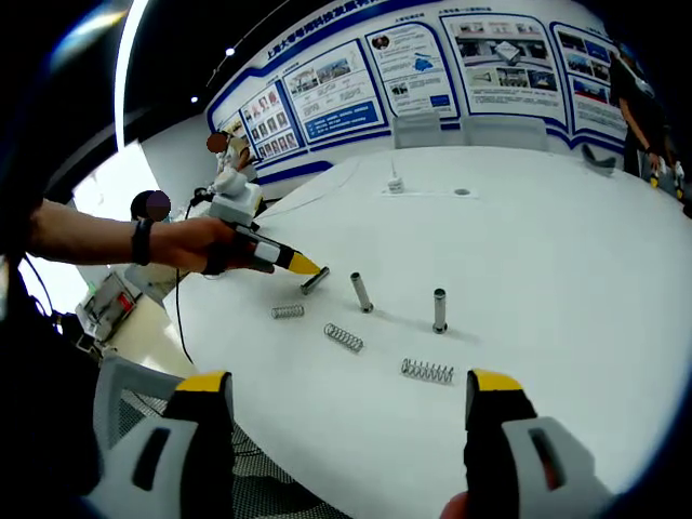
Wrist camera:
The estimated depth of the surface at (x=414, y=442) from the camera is 149 mm.
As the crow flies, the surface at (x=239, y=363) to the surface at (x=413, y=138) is 2054 mm.
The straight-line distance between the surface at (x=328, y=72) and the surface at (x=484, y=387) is 2795 mm.
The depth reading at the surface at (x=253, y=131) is 2946 mm.
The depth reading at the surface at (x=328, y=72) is 1799 mm.
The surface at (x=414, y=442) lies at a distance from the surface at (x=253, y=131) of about 3995 mm.
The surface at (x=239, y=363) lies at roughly 276 mm from the camera.
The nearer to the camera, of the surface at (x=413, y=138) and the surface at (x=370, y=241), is the surface at (x=370, y=241).
